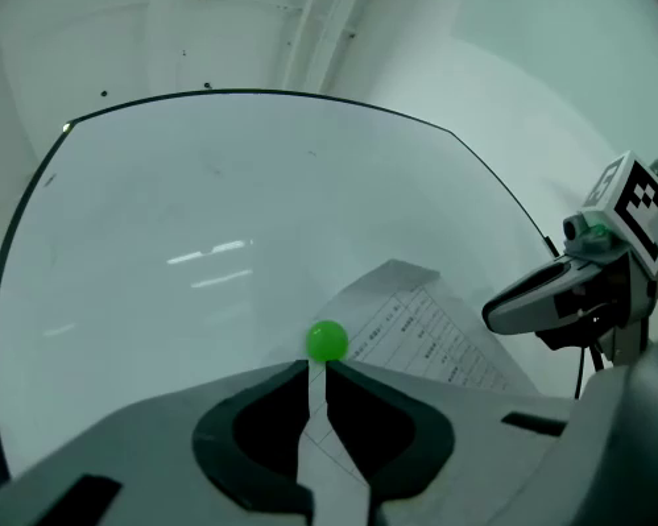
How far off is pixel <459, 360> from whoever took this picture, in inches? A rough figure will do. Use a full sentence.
Pixel <459, 360> lies at roughly 7 in from the camera.

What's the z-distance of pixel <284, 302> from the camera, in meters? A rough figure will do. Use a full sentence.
Along the camera's viewing axis, pixel <284, 302> is 0.15 m out.

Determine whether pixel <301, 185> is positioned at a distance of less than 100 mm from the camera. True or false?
false

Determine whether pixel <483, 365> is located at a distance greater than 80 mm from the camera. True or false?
true

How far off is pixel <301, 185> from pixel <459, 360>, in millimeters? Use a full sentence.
A straight line from pixel <459, 360> to pixel <301, 185> would be 255 mm long.

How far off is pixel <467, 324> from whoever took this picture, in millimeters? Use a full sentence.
Pixel <467, 324> has a depth from the camera of 198 mm.

